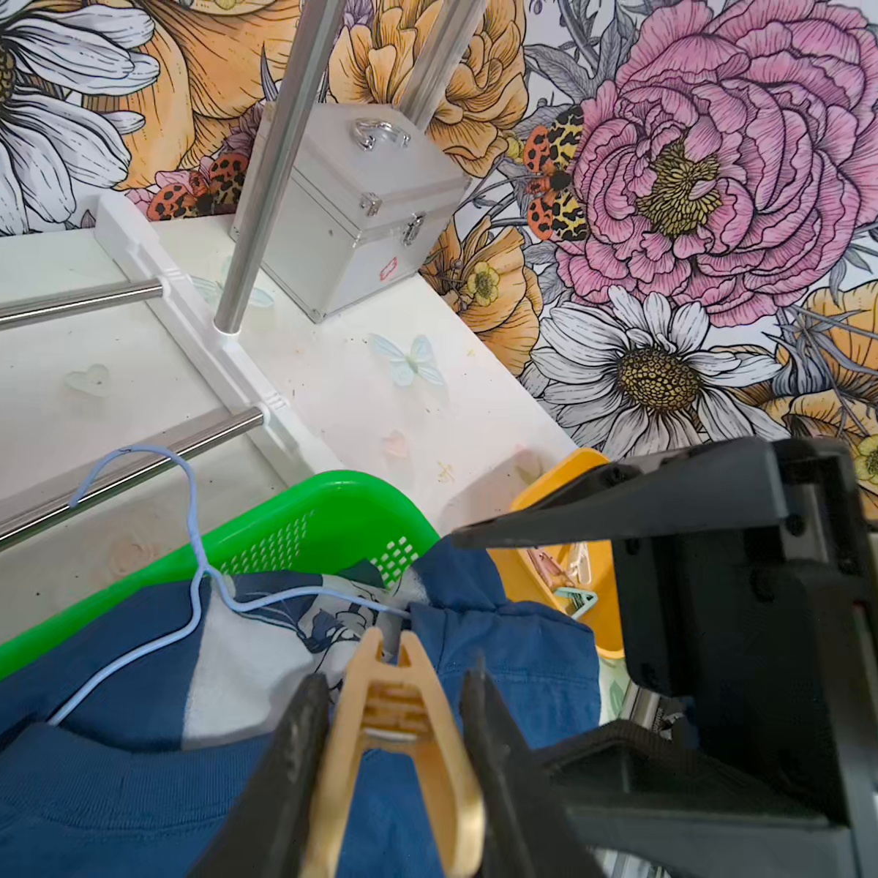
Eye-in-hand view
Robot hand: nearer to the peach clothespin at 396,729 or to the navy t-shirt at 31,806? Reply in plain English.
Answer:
Checking the peach clothespin at 396,729 against the navy t-shirt at 31,806, the one nearer my gripper is the peach clothespin.
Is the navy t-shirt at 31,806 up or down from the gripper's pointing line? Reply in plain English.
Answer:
In the gripper's own frame, the vertical direction toward the navy t-shirt at 31,806 is down.
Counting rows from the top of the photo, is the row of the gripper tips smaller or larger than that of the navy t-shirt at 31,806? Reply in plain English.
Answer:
The row number is smaller for the gripper tips.
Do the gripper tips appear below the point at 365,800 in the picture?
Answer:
No.
